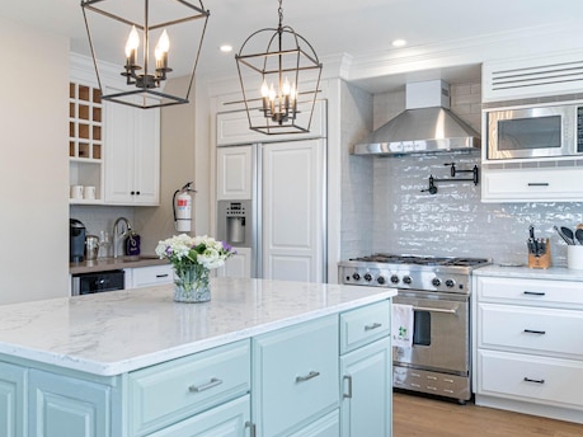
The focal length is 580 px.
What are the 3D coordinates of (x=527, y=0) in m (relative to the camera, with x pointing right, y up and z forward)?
(1.34, 1.24, 3.43)

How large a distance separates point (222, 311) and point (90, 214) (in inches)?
124

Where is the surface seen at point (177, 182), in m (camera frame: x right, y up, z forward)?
(-1.00, 0.31, 5.04)

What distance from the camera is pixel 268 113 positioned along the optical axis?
256 cm

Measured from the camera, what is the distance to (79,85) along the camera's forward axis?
4467 mm

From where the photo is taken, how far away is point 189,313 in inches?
82.2

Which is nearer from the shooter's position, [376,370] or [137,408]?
[137,408]

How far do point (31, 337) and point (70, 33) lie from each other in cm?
283

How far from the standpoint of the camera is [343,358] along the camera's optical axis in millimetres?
2376

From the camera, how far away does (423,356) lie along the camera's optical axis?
412cm

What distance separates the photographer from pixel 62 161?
3871 mm

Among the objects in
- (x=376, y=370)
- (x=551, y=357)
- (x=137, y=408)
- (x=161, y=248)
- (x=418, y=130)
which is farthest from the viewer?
(x=418, y=130)

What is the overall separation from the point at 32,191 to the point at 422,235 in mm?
3000

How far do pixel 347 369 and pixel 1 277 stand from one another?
2.30 metres

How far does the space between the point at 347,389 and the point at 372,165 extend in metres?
2.94

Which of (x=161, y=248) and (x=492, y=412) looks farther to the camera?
(x=492, y=412)

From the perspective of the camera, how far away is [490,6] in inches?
138

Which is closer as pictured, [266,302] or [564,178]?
[266,302]

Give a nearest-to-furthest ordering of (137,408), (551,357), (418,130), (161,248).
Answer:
(137,408) → (161,248) → (551,357) → (418,130)

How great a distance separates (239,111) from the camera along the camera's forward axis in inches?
194

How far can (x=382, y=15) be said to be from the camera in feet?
11.9

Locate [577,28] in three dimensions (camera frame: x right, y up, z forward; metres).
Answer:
(1.79, 1.19, 3.81)

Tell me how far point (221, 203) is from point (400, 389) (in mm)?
2089
